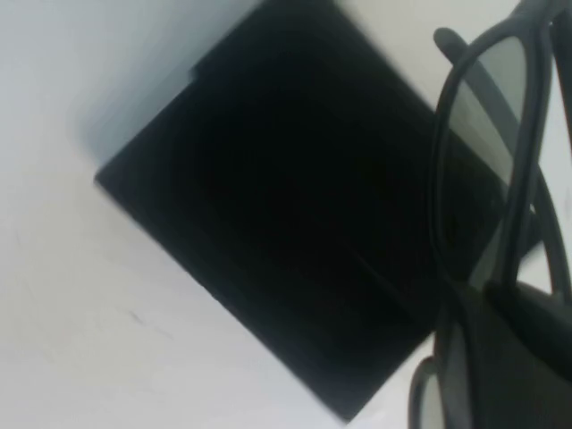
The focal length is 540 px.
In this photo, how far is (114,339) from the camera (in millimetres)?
300

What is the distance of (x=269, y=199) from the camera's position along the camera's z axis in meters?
0.26

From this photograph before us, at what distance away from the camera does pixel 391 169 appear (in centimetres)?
25.4

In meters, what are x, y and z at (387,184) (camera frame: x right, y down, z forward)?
(0.048, -0.019, 0.254)

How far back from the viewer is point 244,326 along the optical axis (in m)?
0.27

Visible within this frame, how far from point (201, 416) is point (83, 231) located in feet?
0.40

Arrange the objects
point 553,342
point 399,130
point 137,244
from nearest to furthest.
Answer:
1. point 553,342
2. point 399,130
3. point 137,244

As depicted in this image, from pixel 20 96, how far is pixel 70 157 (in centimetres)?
4.3

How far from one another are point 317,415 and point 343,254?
9.9 centimetres

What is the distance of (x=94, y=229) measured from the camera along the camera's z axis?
29.8cm

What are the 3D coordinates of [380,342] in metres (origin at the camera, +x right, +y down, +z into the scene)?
(0.045, 0.055, 0.255)

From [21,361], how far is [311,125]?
206 mm

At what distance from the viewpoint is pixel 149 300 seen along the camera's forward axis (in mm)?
298

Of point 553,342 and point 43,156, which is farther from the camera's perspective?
point 43,156

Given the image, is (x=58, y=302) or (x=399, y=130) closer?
(x=399, y=130)

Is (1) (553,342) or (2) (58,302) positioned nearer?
(1) (553,342)

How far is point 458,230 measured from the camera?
250 millimetres

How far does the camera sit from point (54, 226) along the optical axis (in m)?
0.30

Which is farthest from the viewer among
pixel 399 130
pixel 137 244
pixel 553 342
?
pixel 137 244

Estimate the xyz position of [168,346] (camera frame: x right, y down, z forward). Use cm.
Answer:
(-6.4, 6.6, 29.9)

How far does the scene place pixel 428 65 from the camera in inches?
11.12

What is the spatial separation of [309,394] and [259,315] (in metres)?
0.06

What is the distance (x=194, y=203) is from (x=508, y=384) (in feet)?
0.68
